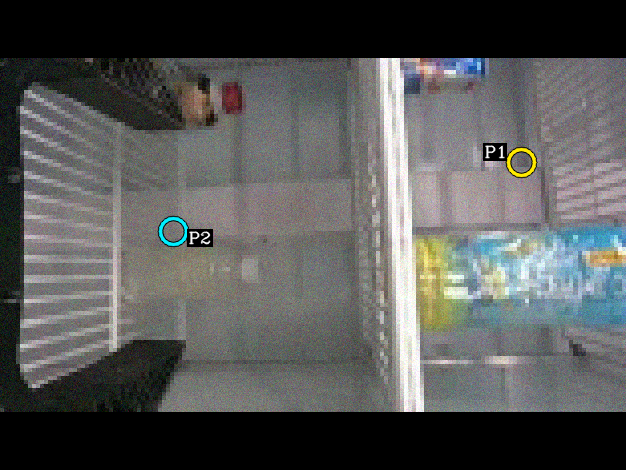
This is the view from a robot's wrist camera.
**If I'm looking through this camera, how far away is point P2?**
54.9 centimetres.

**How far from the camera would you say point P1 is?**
53.4 centimetres.

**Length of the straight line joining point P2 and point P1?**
55.3 centimetres.

